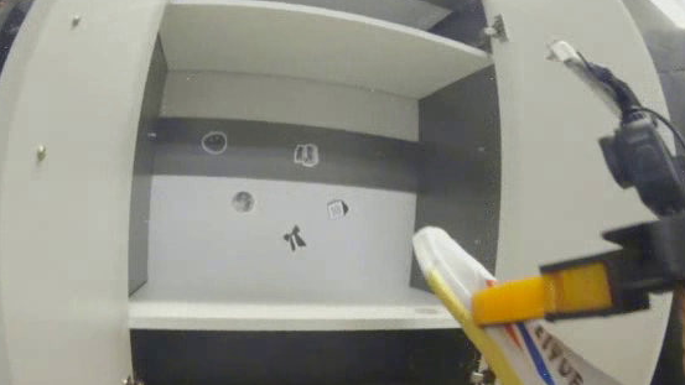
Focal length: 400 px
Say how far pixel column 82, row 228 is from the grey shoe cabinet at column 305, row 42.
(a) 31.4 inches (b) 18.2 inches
b
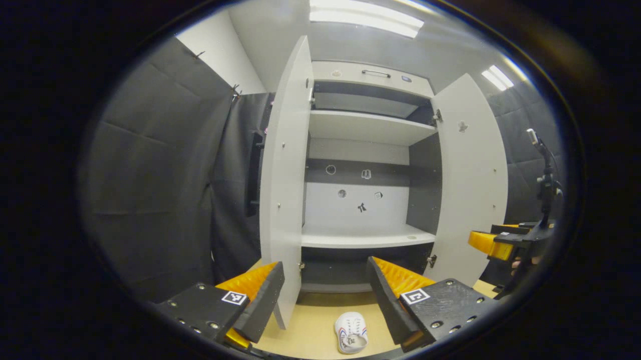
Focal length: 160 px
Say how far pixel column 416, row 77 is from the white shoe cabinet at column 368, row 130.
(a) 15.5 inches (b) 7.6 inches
a
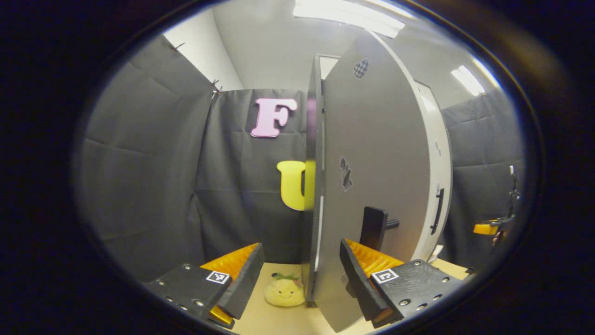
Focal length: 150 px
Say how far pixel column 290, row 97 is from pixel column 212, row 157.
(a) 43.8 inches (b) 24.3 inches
b
